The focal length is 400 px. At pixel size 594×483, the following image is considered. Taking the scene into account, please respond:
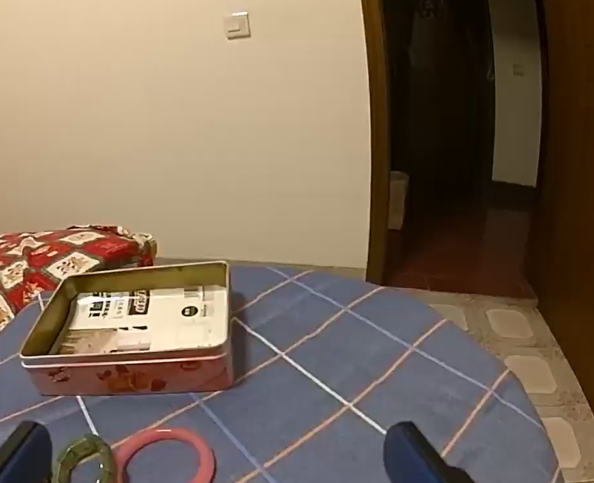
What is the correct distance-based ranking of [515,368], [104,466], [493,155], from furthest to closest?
[493,155] > [515,368] > [104,466]

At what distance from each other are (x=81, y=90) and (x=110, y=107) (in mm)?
165

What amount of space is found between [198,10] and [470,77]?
217.7cm

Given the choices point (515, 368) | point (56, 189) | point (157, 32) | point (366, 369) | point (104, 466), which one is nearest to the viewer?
point (104, 466)

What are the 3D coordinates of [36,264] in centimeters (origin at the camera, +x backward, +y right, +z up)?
(-55.7, -42.6, -2.5)

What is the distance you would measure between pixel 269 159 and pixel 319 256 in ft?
1.423

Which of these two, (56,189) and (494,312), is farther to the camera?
(56,189)

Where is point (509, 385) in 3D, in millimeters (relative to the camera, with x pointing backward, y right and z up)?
(-301, 195, -113)

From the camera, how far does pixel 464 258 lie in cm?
192.9

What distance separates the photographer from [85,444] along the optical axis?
0.794ft

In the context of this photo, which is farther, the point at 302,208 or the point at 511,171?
the point at 511,171

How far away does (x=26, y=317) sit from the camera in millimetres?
399

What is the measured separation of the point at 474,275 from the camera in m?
1.771

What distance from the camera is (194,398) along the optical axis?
1.023 feet

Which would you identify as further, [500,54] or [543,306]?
[500,54]

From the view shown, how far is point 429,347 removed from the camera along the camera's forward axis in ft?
1.175

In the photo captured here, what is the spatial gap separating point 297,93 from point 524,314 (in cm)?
124.0

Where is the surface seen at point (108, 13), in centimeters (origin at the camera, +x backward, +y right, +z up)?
(-127.9, -67.2, 94.9)

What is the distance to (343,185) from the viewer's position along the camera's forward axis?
148.8 cm

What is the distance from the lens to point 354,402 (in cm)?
30.7

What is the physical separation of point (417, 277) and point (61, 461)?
1672 mm

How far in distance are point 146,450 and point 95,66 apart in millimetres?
1584

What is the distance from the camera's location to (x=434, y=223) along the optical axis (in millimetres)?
2358
